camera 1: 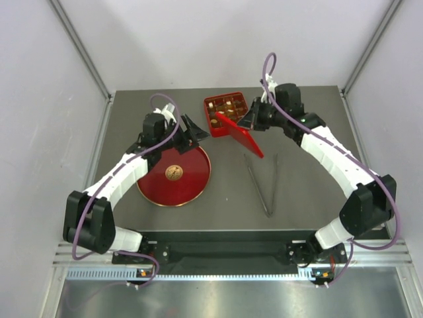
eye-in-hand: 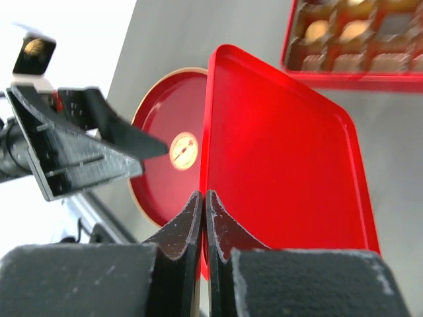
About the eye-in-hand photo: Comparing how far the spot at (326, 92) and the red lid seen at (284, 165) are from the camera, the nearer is the red lid seen at (284, 165).
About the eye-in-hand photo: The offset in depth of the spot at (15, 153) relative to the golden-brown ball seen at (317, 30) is -84 mm.
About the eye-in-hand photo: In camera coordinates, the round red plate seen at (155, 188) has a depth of 539 mm.
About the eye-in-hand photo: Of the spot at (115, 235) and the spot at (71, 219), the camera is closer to the spot at (115, 235).
